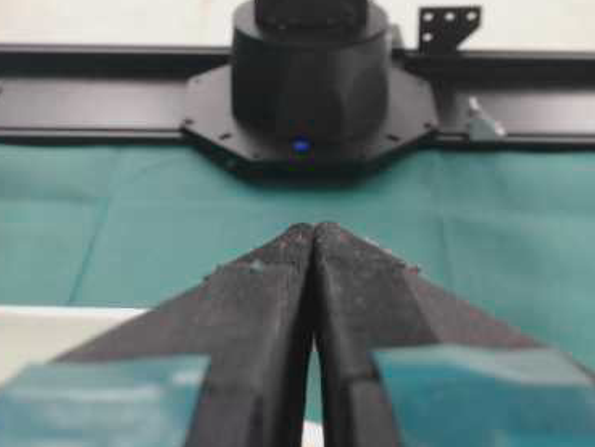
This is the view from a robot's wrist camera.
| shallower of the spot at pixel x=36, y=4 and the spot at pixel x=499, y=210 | the spot at pixel x=499, y=210 |
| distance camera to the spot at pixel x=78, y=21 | 274.1 cm |
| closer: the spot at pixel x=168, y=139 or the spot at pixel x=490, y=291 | the spot at pixel x=490, y=291 |
